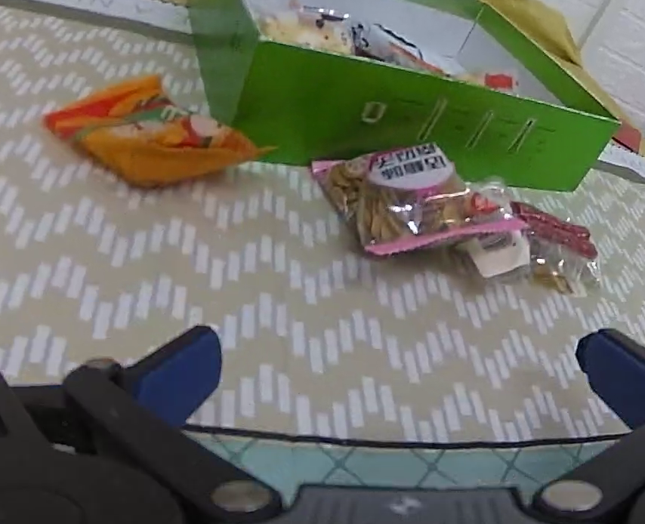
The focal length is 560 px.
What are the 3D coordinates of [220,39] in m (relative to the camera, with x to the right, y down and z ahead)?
(-0.061, -0.124, 0.299)

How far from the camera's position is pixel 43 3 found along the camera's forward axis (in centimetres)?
33.4

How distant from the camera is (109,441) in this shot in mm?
78

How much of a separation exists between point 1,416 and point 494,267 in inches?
9.31

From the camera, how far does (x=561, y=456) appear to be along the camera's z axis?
0.218 metres

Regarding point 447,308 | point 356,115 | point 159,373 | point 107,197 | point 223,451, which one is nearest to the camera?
point 159,373

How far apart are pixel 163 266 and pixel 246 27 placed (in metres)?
0.123

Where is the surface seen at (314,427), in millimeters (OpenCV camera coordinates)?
(-4, 59, 195)

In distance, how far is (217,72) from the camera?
30.2 cm

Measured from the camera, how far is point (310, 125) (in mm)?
284

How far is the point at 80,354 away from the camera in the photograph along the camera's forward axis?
7.13 inches

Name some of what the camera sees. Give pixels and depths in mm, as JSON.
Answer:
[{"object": "pink-edged packet", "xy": [419, 201], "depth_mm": 247}, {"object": "orange packet", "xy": [151, 140], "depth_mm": 233}]

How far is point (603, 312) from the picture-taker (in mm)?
305

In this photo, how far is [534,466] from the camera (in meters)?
0.210

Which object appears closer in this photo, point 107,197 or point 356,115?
point 107,197

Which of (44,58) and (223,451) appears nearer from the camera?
(223,451)

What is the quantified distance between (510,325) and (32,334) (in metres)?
0.216

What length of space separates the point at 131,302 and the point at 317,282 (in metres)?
0.083
